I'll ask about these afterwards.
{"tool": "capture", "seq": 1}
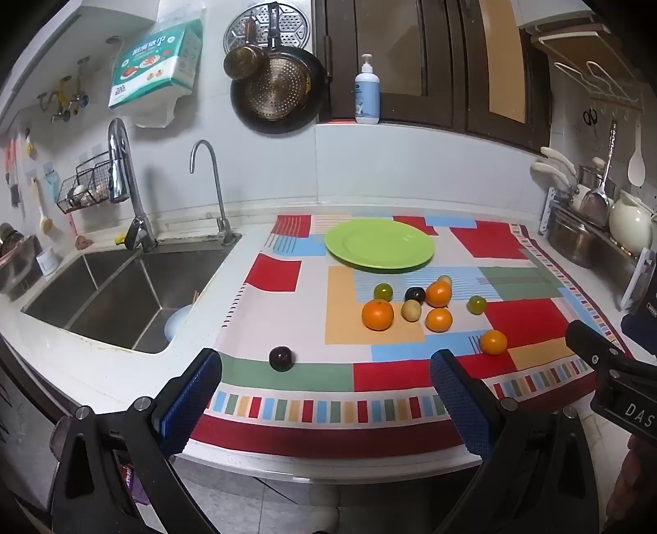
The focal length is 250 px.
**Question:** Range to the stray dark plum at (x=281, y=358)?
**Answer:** about 25.6 centimeters

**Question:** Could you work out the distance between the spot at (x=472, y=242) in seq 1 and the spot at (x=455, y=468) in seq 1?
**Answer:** about 50.4 centimeters

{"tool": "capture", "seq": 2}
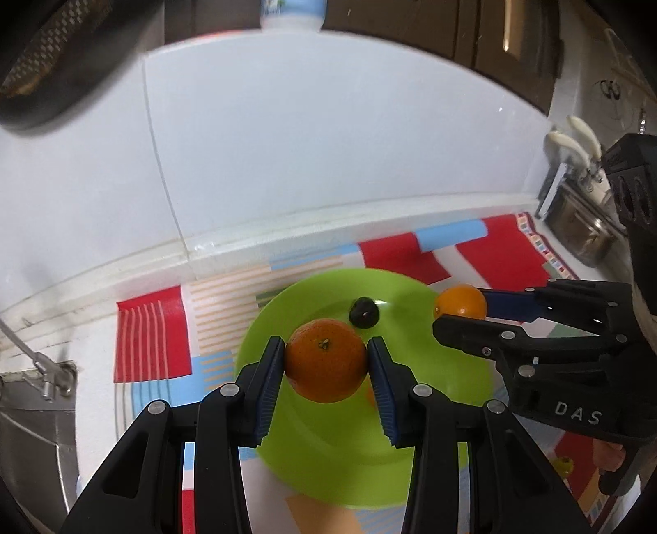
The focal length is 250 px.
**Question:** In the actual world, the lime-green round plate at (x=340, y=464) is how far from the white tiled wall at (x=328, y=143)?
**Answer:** about 26.8 centimeters

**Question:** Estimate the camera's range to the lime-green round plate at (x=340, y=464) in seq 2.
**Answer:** about 14.2 centimeters

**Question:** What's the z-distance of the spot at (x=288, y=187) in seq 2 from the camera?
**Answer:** about 23.5 centimeters

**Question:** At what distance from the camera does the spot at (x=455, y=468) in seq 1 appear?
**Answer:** about 16.1 centimeters

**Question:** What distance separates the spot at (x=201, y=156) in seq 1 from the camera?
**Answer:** about 54.9 centimeters

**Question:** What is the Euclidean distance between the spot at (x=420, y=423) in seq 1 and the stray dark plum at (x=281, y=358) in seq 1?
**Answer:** about 15.7 centimeters

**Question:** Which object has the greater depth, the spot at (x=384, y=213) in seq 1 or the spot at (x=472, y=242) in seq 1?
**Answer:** the spot at (x=384, y=213) in seq 1

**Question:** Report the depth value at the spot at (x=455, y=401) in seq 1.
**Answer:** about 7.8 centimeters

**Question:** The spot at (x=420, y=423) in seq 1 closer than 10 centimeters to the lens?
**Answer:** no

